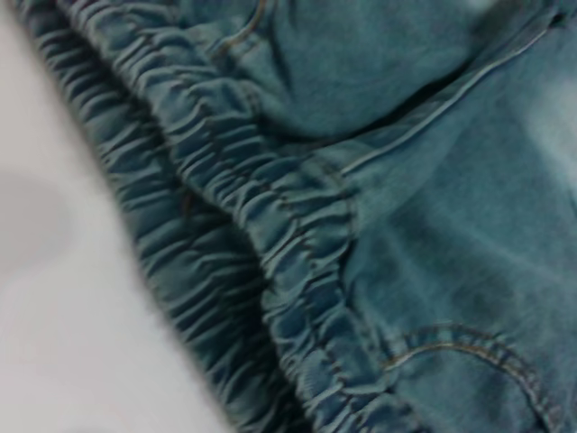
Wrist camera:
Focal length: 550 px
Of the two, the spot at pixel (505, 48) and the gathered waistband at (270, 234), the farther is the spot at pixel (505, 48).
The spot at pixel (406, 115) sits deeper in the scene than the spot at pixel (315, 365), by 9 cm.
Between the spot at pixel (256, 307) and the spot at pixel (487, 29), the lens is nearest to the spot at pixel (256, 307).
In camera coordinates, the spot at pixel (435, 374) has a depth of 23 cm.
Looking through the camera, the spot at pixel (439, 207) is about 27 cm away.
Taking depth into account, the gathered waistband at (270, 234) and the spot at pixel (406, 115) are 13 cm apart.
